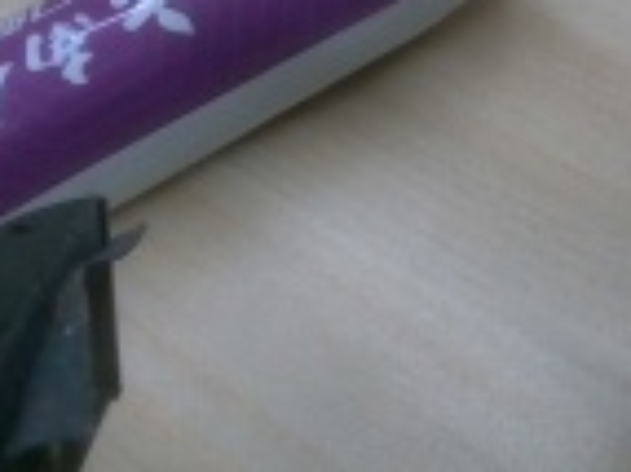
- the tube at x=59, y=81 z distance from camera: 0.125 m.
- pixel x=99, y=15 z distance from camera: 0.127 m.
- pixel x=509, y=205 z distance from camera: 0.141 m.
- pixel x=531, y=90 z distance from camera: 0.149 m.
- pixel x=580, y=77 z distance from camera: 0.149 m.
- pixel x=86, y=271 z distance from camera: 0.084 m.
- pixel x=483, y=191 depth value: 0.142 m.
